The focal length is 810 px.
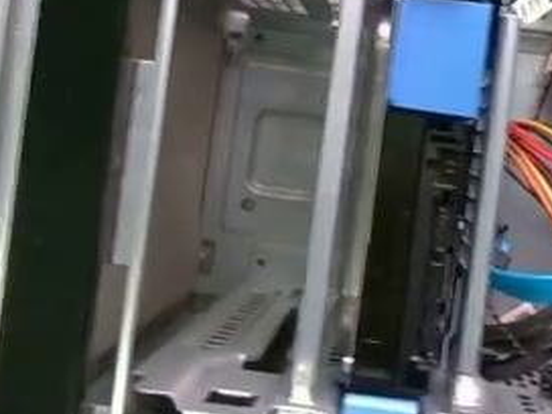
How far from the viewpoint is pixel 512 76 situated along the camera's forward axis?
0.619 ft

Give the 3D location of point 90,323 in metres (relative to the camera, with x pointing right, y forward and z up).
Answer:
(-0.039, 0.181, -0.024)

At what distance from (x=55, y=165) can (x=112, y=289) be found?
0.030m

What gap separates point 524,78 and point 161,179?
0.154m

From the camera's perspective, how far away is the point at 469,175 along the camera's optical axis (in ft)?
0.613

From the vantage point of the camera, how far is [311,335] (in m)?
0.192

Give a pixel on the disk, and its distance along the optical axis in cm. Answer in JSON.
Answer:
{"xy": [429, 185], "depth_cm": 18.6}

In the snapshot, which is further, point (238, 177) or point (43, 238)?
point (238, 177)

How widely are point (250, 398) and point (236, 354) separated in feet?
0.085

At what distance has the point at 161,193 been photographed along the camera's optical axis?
0.275m

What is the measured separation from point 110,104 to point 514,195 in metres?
0.205

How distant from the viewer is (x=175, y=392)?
0.649 ft

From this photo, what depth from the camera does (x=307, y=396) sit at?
0.632ft

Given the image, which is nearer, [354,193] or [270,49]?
[354,193]

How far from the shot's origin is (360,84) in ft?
0.622

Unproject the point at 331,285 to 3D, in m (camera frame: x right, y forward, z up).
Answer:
(0.014, 0.193, -0.018)

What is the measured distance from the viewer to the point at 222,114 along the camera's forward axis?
346mm
